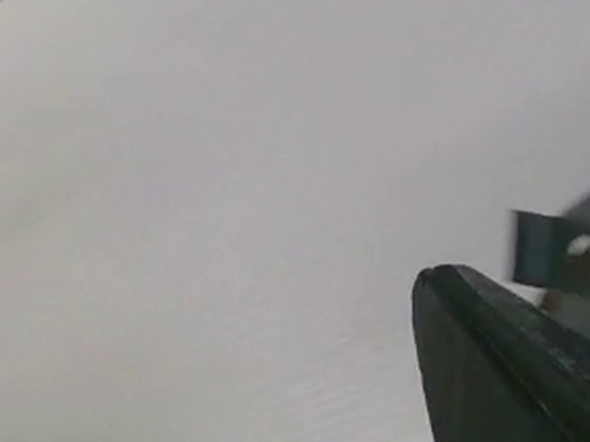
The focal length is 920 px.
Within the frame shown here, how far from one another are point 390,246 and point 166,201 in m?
0.114

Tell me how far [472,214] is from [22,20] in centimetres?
29.4

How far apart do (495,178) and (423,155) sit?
0.032 metres

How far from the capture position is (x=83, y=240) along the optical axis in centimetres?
44.5

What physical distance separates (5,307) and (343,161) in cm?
18.7

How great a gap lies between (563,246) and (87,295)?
0.232 m

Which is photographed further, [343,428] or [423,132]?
[423,132]

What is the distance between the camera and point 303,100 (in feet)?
1.379

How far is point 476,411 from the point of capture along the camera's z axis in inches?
4.65

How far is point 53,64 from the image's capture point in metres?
0.492

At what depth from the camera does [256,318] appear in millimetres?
394

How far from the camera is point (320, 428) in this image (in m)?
0.366

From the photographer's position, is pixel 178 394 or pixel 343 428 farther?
pixel 178 394

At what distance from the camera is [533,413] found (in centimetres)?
9.9

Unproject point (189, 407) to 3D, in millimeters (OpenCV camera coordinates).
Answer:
(-46, 79, 392)

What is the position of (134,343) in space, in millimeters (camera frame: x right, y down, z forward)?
(-74, 55, 414)

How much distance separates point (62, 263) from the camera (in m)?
0.445

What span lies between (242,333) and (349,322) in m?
0.049

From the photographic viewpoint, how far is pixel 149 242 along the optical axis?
429 mm

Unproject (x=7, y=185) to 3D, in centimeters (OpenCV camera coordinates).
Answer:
(-15.4, -1.9, 47.6)
